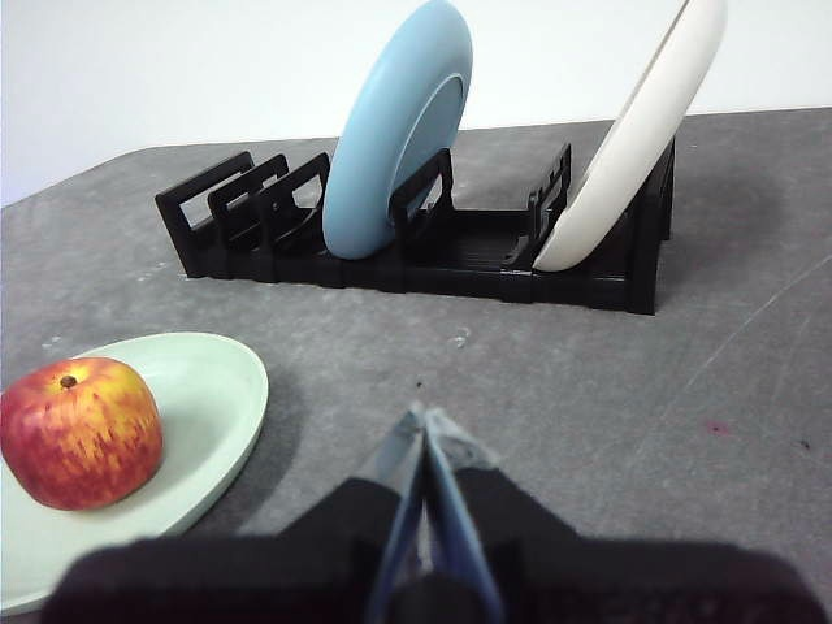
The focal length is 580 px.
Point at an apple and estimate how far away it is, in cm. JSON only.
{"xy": [79, 419], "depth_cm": 26.8}
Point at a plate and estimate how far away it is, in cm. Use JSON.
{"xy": [206, 380], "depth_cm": 37.6}
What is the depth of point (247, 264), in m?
0.50
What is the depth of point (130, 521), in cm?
29.3
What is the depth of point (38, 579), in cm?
27.2
